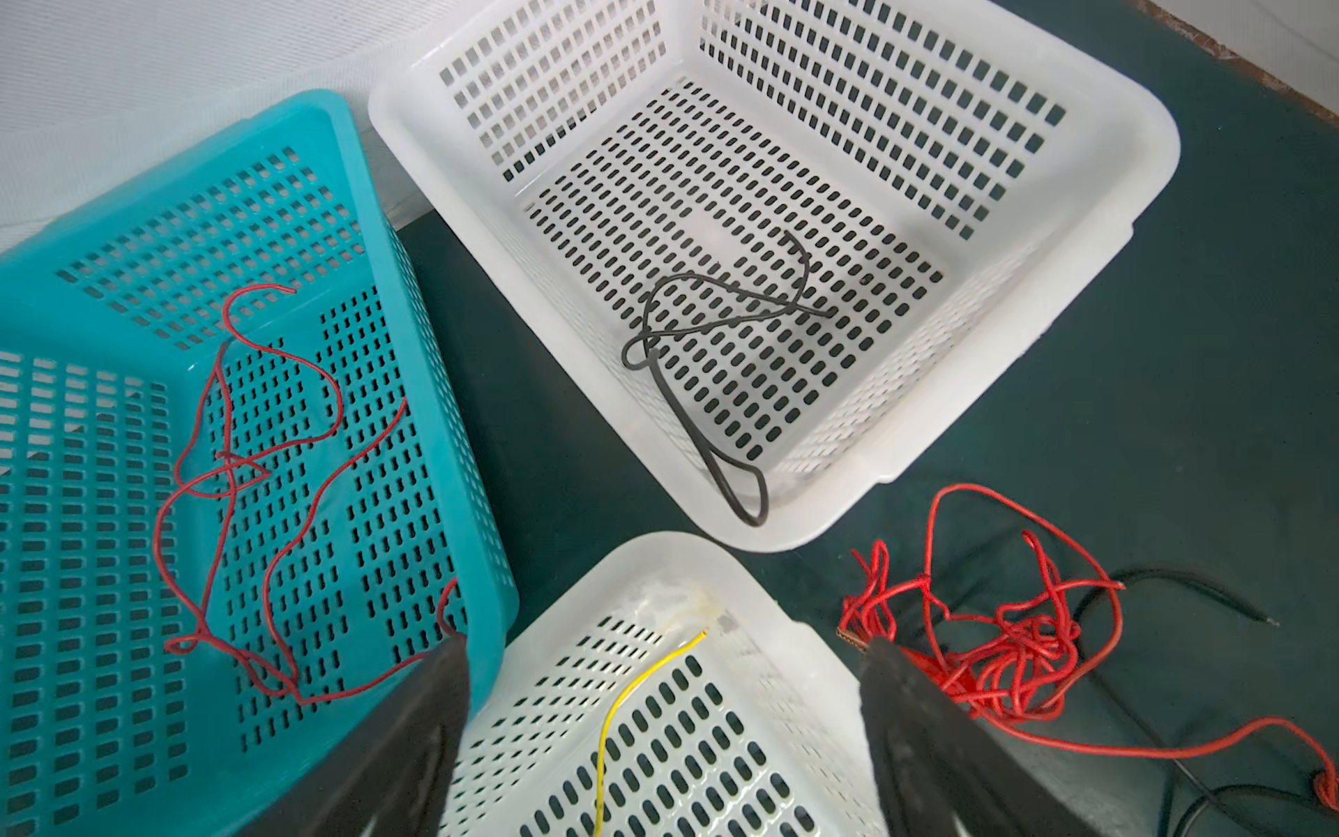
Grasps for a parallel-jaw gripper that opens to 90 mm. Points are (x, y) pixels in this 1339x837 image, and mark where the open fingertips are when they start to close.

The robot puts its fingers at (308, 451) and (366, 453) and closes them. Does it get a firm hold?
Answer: No

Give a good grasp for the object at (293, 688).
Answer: [[275, 585], [317, 585]]

